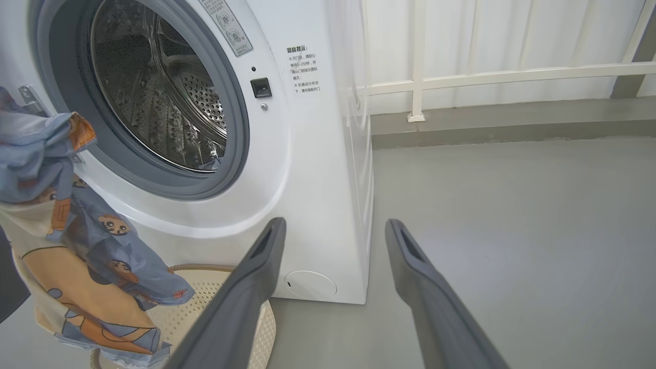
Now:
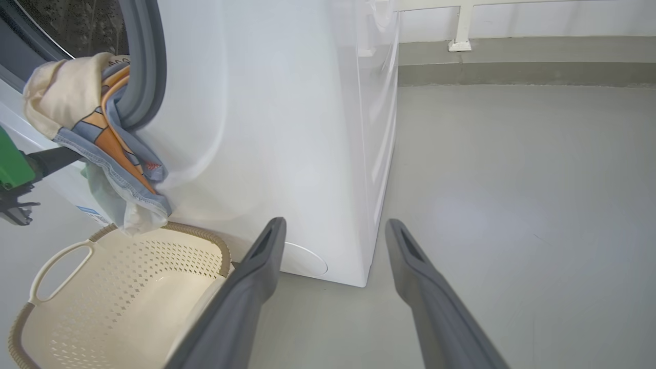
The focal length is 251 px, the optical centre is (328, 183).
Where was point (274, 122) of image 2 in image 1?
[310, 193]
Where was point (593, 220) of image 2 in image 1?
[522, 242]
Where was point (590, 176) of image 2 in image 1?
[518, 211]
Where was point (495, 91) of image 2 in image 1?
[447, 150]
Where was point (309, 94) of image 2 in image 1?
[332, 179]
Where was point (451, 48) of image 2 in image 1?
[409, 120]
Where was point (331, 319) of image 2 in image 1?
[341, 332]
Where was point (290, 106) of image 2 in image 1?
[320, 185]
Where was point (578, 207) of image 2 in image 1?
[511, 234]
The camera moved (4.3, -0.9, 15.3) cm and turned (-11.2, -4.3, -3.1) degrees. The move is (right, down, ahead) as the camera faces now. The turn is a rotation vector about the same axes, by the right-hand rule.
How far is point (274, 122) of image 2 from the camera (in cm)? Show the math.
In image 1: (310, 193)
Lens distortion: small
Without the rotation = (310, 193) rotated by (11.2, 4.3, 3.1) degrees = (330, 143)
Shift in x = 330 - 274 = 56 px
Pixels from centre = 330 - 328 = 2 px
Depth = (focal length × move right - pixels from centre × move ahead) / shift = (251 × 4.3 - 2 × 15.3) / 56 = (1079.3 - 30.6) / 56 = 1048.7 / 56 = 18.7 cm
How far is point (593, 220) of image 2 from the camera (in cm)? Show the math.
In image 1: (522, 242)
Lens distortion: too large to triangulate
Depth by eye ≈ 39.2 cm
